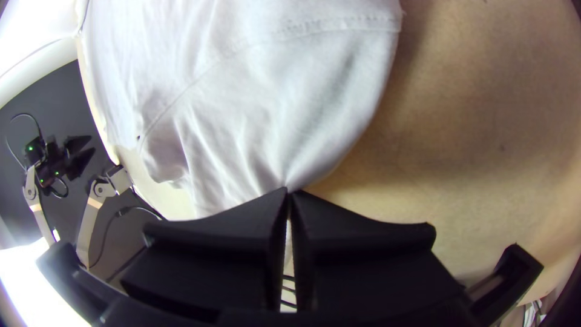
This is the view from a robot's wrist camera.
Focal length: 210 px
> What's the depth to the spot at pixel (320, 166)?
about 3.7 inches
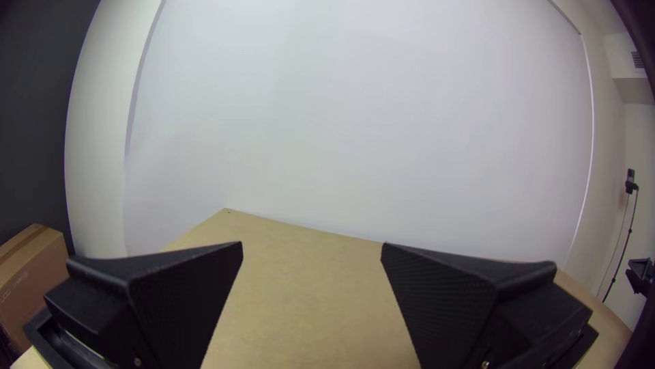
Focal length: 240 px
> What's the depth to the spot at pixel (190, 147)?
about 22.0 inches
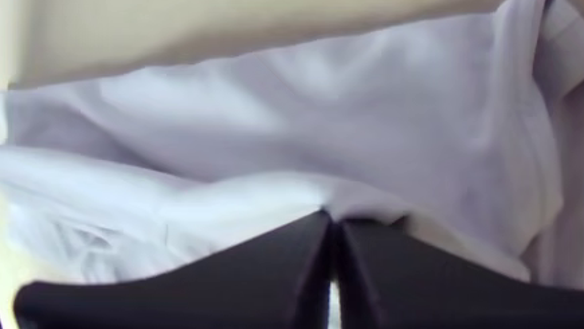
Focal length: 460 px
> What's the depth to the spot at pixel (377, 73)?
about 7.6 inches
